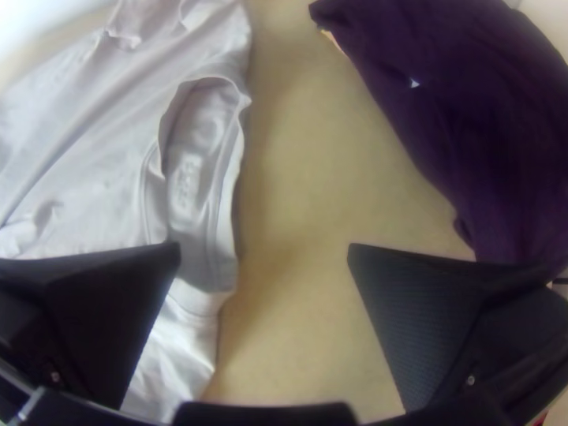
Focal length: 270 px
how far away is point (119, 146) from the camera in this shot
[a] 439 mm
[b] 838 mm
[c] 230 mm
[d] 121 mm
[c]
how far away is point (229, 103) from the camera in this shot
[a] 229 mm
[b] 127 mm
[a]
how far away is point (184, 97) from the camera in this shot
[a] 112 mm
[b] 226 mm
[b]
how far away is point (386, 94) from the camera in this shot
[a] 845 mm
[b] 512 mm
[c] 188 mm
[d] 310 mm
[c]
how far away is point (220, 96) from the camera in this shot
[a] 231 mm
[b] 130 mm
[a]
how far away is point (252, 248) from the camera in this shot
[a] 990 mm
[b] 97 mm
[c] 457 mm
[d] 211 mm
[d]
